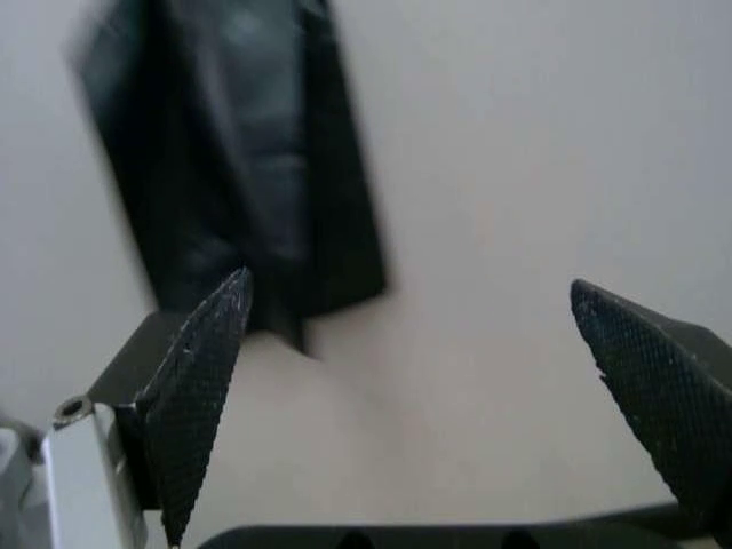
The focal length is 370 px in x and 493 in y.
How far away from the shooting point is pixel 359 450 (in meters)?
0.568

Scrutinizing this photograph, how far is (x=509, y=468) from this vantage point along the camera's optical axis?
1.764ft

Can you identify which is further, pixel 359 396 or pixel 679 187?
pixel 359 396

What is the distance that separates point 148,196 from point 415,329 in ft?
1.191

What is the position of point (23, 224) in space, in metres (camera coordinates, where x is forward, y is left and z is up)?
(0.543, 0.502, 0.059)

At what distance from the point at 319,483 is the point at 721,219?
58.8cm

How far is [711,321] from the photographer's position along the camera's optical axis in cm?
44.1

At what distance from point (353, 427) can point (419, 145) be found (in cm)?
31.9

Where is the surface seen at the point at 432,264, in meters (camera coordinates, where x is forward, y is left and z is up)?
(0.475, -0.090, 0.012)

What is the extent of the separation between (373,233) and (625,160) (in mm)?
289

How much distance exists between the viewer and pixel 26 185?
0.525 metres

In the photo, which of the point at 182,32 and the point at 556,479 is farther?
the point at 556,479

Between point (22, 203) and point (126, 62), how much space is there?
11.22 inches

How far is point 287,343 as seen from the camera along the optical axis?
0.525 meters

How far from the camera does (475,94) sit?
1.367 ft

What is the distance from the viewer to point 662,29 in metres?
0.374

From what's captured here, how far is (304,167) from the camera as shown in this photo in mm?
429

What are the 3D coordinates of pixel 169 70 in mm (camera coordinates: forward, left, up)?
(411, 215, 174)

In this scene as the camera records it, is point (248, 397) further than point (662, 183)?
Yes

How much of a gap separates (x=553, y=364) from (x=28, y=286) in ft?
2.567

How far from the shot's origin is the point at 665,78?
38.5 cm
